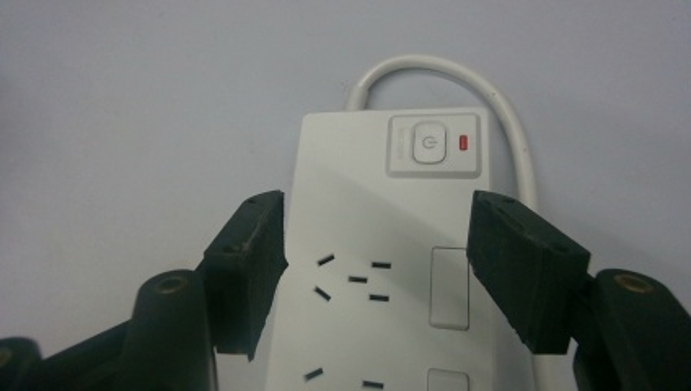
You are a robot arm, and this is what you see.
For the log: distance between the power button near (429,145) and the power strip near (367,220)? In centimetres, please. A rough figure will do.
Estimated: 4 cm.
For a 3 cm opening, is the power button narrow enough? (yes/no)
yes
